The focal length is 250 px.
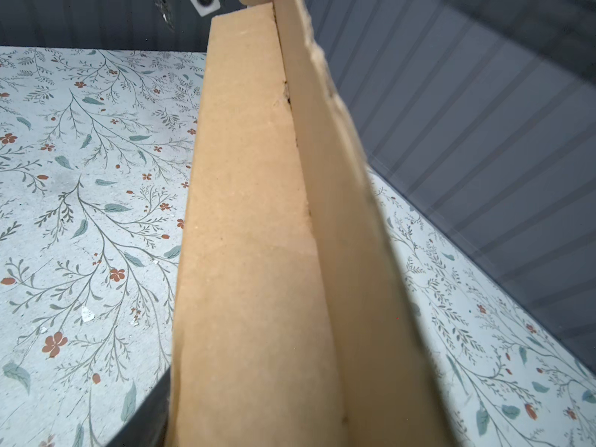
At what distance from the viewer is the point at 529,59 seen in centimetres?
42.3

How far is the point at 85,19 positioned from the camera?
17.70 inches

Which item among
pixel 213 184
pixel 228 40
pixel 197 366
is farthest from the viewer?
pixel 228 40

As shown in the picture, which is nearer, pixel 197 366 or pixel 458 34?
pixel 197 366

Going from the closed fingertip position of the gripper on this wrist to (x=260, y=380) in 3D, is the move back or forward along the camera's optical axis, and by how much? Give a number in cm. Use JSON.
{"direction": "back", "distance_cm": 3.1}

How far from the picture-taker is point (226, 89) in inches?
5.12

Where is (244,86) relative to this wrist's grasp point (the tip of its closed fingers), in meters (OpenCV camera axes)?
(-0.015, -0.117, 0.036)

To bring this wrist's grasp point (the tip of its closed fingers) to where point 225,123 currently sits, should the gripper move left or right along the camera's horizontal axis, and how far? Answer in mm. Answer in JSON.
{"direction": "left", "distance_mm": 21}

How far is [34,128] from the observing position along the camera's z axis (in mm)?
304

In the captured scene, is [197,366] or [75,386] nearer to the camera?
[197,366]

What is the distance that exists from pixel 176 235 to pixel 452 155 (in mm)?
520

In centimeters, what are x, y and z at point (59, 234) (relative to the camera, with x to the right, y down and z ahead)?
(-26.6, 1.2, 24.5)

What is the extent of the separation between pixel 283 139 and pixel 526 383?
495mm

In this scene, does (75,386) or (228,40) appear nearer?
(228,40)

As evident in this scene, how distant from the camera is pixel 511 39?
1.400 feet

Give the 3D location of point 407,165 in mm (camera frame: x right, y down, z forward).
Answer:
(234, -119, 588)

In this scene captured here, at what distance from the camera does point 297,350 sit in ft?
0.222

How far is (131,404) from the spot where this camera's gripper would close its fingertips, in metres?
0.192

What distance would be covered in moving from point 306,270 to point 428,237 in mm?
502

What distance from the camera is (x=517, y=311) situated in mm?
492

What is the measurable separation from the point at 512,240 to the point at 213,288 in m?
0.598

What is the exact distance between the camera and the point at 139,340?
227 mm

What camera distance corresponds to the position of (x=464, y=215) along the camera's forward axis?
0.549 metres

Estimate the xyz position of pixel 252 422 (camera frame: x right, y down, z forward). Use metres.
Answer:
(-0.011, 0.044, 0.059)

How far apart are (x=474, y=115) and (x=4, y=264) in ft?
2.264

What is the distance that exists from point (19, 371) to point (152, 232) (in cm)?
16.2

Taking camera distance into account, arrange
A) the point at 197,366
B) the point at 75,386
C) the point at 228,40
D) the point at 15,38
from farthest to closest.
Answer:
the point at 15,38 → the point at 75,386 → the point at 228,40 → the point at 197,366
